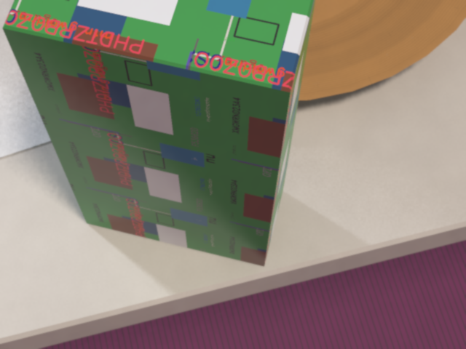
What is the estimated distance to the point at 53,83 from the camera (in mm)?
273

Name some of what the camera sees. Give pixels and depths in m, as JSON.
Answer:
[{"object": "box", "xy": [170, 111], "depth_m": 0.270}]

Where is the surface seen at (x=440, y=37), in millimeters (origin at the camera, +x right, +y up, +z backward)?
(103, 68, -418)

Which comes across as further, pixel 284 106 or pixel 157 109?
pixel 157 109

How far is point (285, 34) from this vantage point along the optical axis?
24.7 centimetres

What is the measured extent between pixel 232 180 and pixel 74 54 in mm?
84

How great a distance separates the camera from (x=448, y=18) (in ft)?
1.392

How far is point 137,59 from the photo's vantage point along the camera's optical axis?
24.5cm

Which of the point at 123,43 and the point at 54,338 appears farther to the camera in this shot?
the point at 54,338

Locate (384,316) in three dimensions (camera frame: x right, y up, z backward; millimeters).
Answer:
(220, -207, -1221)

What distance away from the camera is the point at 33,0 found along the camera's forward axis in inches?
9.88

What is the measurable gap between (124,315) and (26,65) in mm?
160

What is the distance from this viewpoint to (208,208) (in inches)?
13.44

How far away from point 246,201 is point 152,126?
0.059 meters

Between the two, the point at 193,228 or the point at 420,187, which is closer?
the point at 193,228

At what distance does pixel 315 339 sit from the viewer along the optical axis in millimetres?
1206

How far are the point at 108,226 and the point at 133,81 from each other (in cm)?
15.1

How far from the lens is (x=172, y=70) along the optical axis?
245mm
